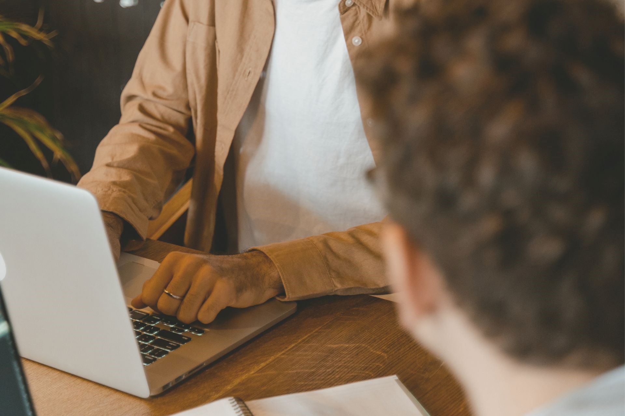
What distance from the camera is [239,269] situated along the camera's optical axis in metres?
0.99

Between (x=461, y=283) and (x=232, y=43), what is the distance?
47.9 inches

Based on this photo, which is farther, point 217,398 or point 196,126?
point 196,126

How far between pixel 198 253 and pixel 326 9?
64cm

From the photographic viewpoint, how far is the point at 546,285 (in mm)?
337

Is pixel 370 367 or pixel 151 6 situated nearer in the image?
pixel 370 367

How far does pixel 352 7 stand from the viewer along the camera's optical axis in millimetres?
1317

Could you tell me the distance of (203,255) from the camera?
103cm

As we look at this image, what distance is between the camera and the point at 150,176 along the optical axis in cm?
137

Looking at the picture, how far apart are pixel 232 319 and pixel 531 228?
0.69 metres

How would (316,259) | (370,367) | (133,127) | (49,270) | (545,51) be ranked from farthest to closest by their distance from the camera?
(133,127), (316,259), (370,367), (49,270), (545,51)

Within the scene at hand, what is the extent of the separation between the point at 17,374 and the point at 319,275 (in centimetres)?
57

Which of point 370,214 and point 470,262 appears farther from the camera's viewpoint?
point 370,214

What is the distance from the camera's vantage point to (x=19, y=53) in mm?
2291

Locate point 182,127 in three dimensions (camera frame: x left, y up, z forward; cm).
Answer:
(34, 21, 155)

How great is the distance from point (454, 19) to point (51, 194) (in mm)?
494

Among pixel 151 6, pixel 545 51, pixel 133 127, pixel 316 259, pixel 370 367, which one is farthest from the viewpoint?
pixel 151 6

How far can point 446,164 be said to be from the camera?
334 mm

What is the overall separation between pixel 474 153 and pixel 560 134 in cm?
4

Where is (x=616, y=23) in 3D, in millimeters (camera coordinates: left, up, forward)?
(-174, 106, 339)

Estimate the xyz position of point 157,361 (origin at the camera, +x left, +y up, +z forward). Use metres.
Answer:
(0.22, -0.21, 0.82)

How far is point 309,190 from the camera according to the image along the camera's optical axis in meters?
1.52

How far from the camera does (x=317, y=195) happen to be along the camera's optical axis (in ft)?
4.95
